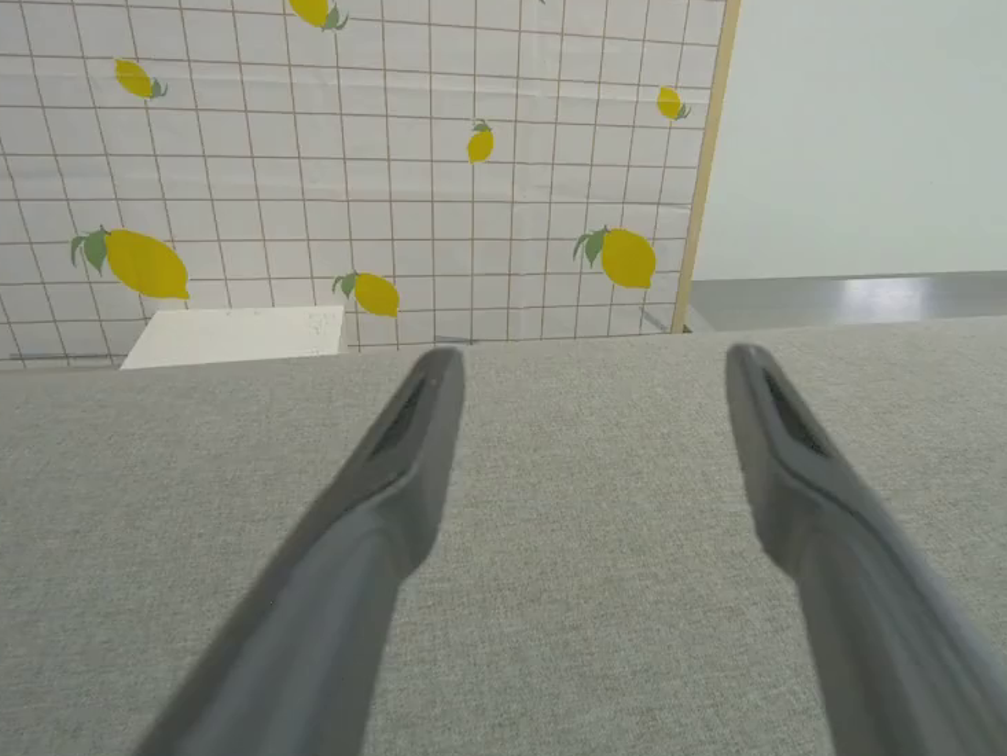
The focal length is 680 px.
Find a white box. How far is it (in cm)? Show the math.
Pixel: (230, 336)
Edges: (137, 340), (343, 325)
Apparent size = sqrt((343 - 137)^2 + (340 - 325)^2) = 207 px
Real size ≈ 23.3 cm
Depth = focal length * real size / apparent size = 680 * 23.3 / 207 = 76.5 cm
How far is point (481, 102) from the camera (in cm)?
79.9
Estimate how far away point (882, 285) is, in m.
1.439
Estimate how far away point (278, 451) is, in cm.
30.1
